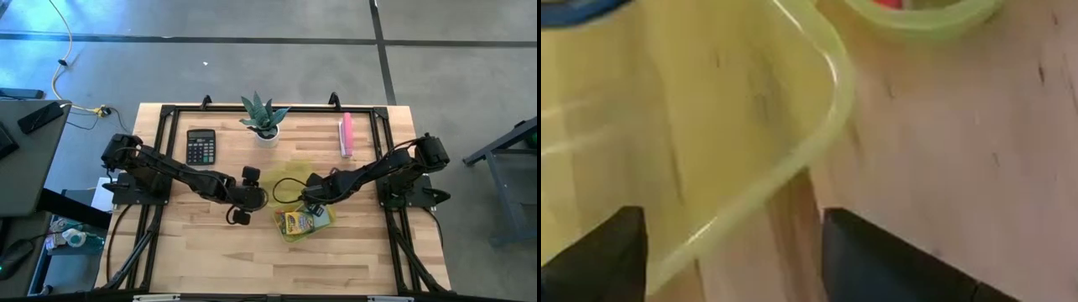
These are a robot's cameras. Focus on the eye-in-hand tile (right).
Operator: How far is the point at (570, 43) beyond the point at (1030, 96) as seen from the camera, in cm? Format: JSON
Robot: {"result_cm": 3.1}
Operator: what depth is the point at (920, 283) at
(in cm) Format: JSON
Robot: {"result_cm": 7.9}
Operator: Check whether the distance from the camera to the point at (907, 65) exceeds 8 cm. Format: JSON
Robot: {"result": true}
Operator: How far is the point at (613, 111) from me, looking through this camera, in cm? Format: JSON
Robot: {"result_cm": 20.5}
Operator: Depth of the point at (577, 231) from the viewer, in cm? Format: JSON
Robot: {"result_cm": 20.2}
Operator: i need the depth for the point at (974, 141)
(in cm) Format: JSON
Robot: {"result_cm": 18.2}
